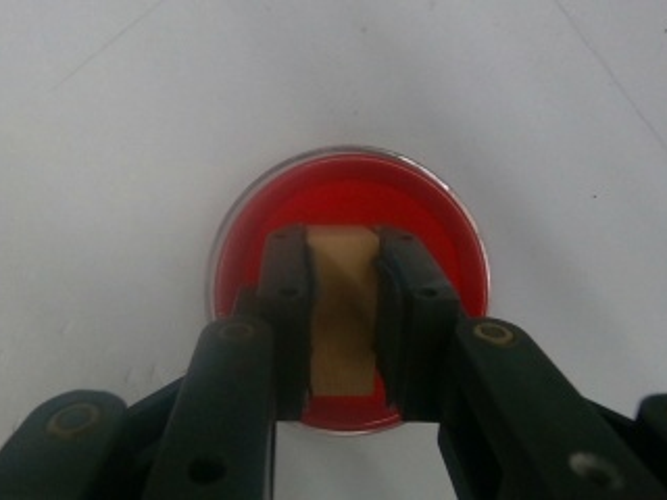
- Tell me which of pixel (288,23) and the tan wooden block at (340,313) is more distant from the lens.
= pixel (288,23)
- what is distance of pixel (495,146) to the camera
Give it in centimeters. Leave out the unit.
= 14.7
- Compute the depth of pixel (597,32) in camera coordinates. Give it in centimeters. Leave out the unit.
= 15.2
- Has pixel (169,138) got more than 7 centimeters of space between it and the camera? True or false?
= True
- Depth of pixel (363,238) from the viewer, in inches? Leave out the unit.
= 3.9
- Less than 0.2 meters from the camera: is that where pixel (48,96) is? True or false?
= True
